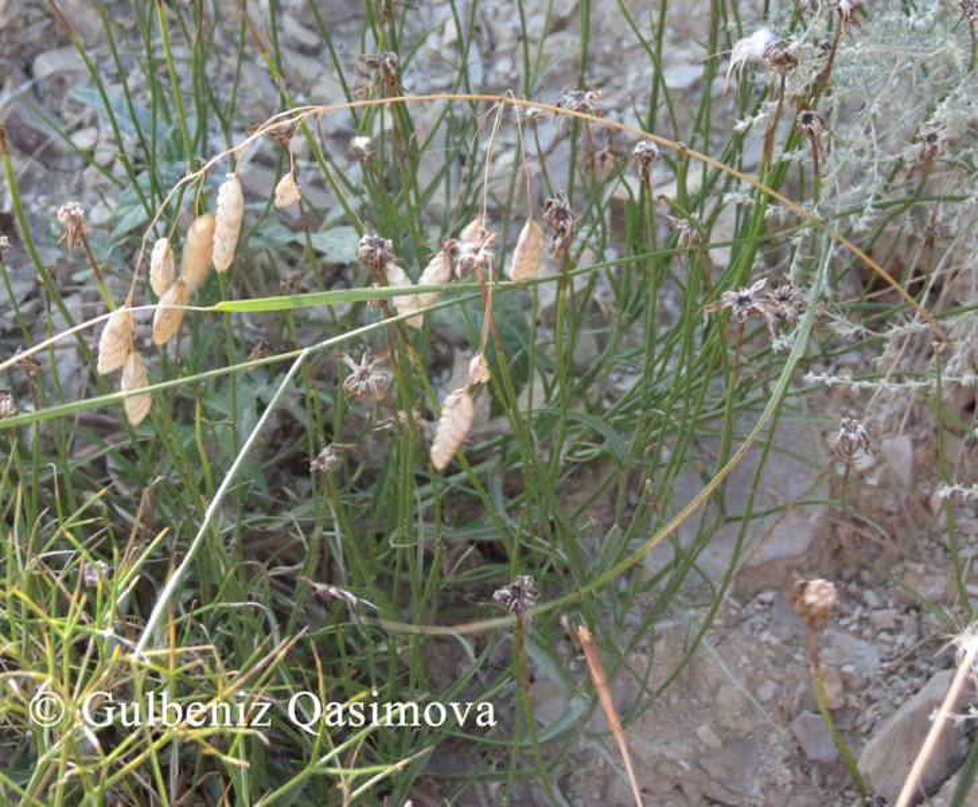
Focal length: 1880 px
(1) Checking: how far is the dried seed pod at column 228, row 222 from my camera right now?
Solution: 13.6 in
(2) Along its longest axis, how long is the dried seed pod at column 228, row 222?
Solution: 0.7 in
